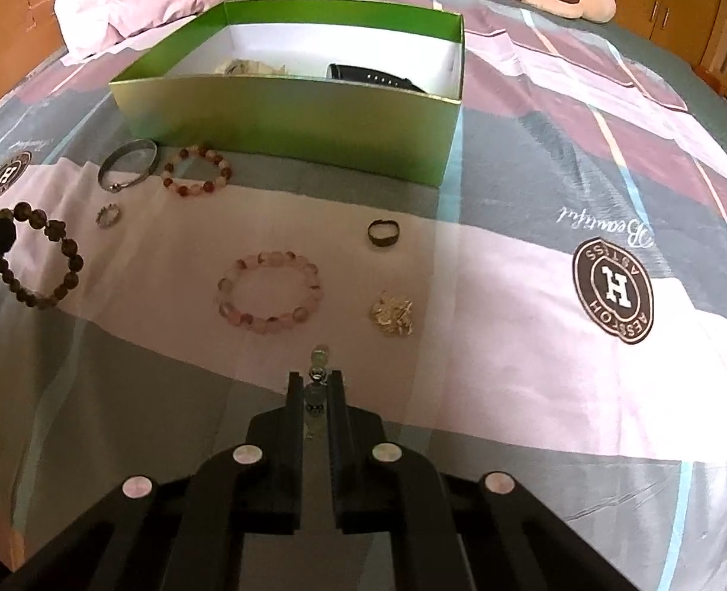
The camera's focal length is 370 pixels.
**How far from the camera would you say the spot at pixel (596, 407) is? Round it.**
0.18 m

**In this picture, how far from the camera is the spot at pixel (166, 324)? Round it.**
0.19 m

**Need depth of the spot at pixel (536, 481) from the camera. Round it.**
0.16 m

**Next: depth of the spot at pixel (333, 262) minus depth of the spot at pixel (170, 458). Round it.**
0.06 m

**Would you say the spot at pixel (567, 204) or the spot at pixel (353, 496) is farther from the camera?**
the spot at pixel (567, 204)

